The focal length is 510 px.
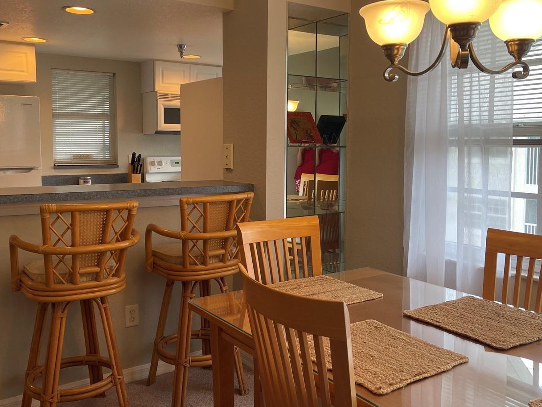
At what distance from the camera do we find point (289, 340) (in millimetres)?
1083

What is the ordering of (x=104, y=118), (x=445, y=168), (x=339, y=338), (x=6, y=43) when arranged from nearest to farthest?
1. (x=339, y=338)
2. (x=445, y=168)
3. (x=6, y=43)
4. (x=104, y=118)

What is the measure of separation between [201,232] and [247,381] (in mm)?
952

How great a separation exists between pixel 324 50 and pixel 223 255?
1492mm

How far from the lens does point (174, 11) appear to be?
3.09m

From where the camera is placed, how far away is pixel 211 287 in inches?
109

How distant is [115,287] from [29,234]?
0.58 meters

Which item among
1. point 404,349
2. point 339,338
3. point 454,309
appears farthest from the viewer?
point 454,309

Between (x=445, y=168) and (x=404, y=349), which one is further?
(x=445, y=168)

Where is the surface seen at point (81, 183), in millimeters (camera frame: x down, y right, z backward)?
(-198, -1823, -4929)

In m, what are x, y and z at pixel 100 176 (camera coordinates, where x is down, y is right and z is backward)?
(-0.28, -1.78, -5.34)

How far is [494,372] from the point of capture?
1.21 metres

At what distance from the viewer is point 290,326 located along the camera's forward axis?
1.04 metres

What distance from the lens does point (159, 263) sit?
2.56m

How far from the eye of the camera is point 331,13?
3.13 metres

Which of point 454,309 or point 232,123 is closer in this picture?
point 454,309

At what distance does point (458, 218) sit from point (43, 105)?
4043mm

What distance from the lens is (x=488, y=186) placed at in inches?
95.9

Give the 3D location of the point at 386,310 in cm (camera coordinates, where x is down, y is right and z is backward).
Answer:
(35, 37, -166)

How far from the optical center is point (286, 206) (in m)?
3.08

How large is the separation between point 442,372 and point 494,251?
0.91m

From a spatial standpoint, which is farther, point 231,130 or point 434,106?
point 231,130

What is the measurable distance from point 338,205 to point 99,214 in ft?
5.38
